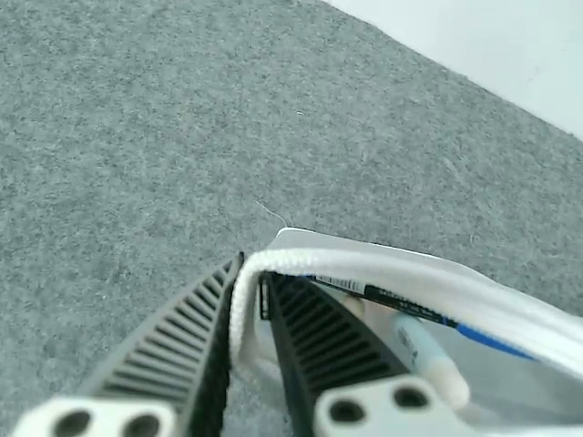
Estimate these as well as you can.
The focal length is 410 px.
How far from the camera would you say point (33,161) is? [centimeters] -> Maybe 28.6 cm.
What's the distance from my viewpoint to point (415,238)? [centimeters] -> 32.4 cm.
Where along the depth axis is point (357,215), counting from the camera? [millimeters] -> 323 mm from the camera.
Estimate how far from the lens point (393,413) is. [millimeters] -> About 70 mm from the camera.
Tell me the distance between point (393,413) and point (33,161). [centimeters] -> Best guess: 30.1 cm.
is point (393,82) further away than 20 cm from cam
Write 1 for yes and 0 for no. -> 1
